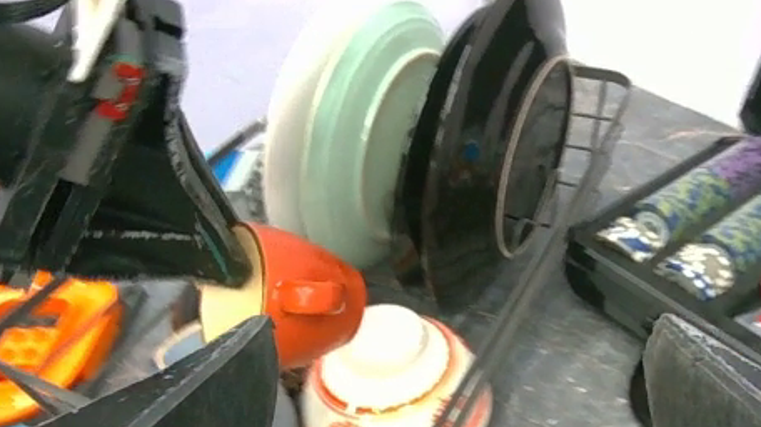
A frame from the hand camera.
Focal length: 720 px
### Is the gripper going to be short of the orange cup at x=302, y=291 even after moving 20 cm in the direction it points?
a) Yes
b) No
b

### How far off are the gripper fingertips from the dark plate at x=499, y=115?
a) 27.0 cm
b) 13.1 cm
a

### sideways offset the orange cup at x=302, y=291 vs gripper
a) right by 6.3 cm
b) left by 6.3 cm
b

